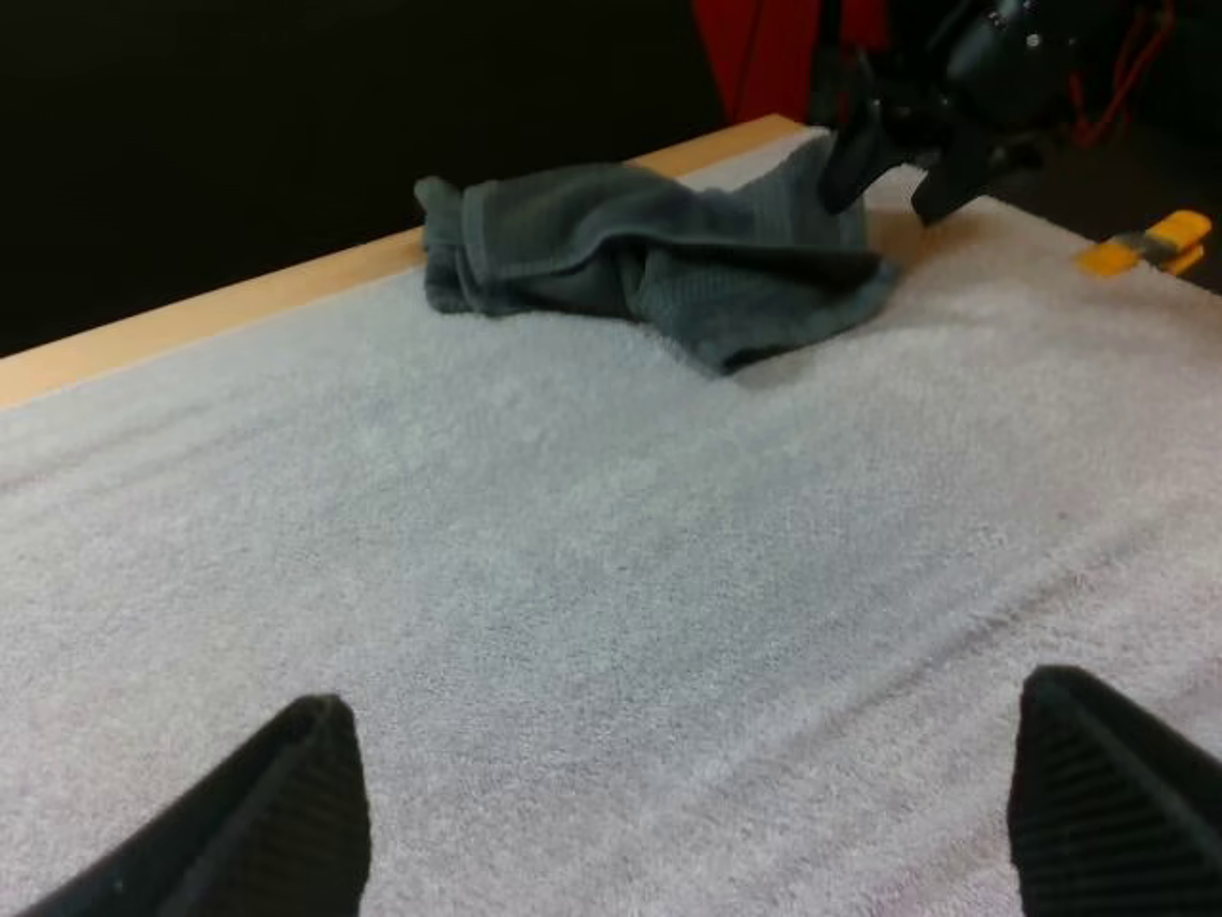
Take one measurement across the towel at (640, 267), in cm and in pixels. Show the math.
Actual span ≈ 27.5 cm
Endpoints: (426, 290), (863, 245)
Apparent span = √((863 − 426)² + (290 − 245)²) = 439 px
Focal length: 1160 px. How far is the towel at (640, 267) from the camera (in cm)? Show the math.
Distance from the camera = focal length × actual span / apparent span = 1160 × 27.5 / 439 = 72.7 cm
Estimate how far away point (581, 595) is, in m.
0.517
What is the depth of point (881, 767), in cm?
44.2
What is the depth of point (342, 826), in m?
0.098
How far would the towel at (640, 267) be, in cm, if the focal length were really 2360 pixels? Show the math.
Distance from the camera = focal length × actual span / apparent span = 2360 × 27.5 / 439 = 147.8 cm
